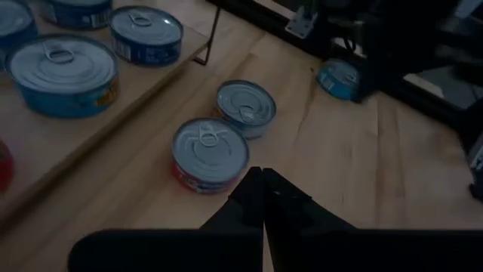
### With pixel columns counted from the left edge, is the centre column minus the blue-sided tin at (x=61, y=66)'s column negative or positive?
a) positive b) negative
a

### Sharing only one half of the picture, left or right, which half would mostly show the blue-sided tin at (x=61, y=66)?
a) left b) right
a

